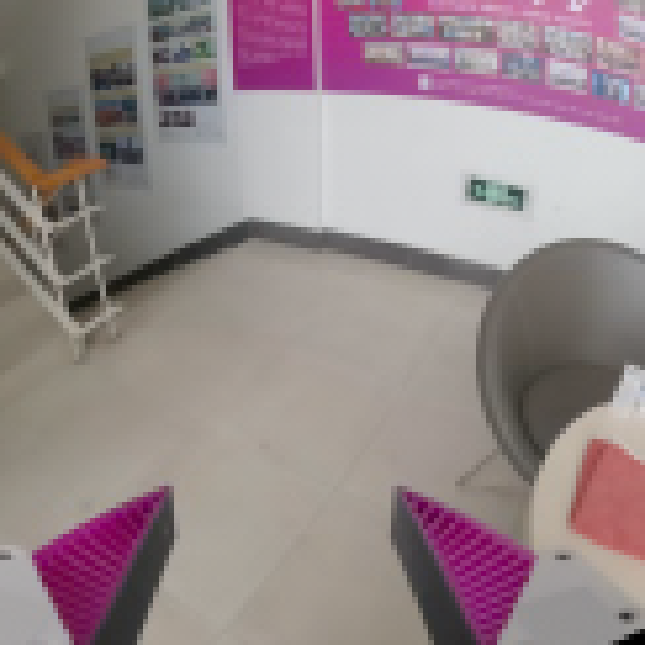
### Figure out the depth difference between the surface at (44, 7) and the closer surface at (526, 81)
109cm

### I'm trying to figure out if the magenta notice board at (499, 7) or the smaller posters at (187, 29) is closer to the camera. Which?
the magenta notice board

### I want to know how far the magenta notice board at (499, 7) is from the smaller posters at (187, 29).
205cm

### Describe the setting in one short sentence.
It is an indoor space with a pale tiled floor, white walls and a stair railing.

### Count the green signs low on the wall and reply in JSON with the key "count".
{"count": 1}

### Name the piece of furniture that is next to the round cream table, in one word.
Chair

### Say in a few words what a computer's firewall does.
Blocks unwanted network traffic

